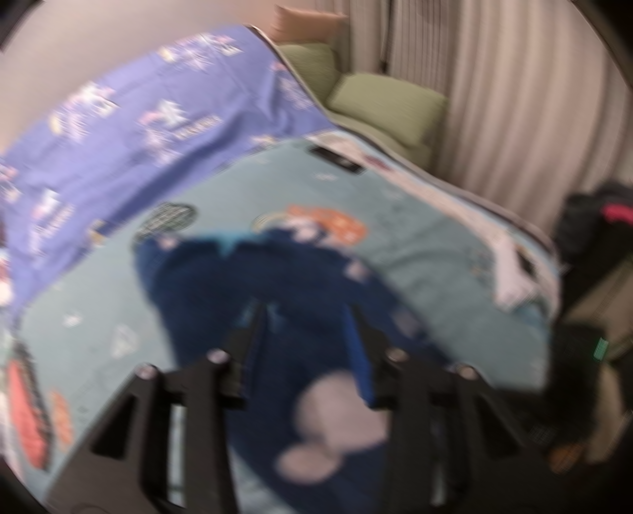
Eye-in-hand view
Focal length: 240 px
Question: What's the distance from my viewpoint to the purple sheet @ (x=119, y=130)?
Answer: 0.602 metres

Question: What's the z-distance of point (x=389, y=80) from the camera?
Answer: 0.867 metres

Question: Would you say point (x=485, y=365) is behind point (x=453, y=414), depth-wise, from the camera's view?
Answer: yes

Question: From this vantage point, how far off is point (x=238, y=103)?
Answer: 0.768 metres

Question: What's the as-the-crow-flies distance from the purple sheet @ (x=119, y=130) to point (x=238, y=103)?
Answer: 0.466 metres

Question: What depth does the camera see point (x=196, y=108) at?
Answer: 0.719 metres

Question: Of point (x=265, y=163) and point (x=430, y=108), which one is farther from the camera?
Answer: point (x=430, y=108)

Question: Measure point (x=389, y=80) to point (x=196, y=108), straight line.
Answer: 0.839 metres

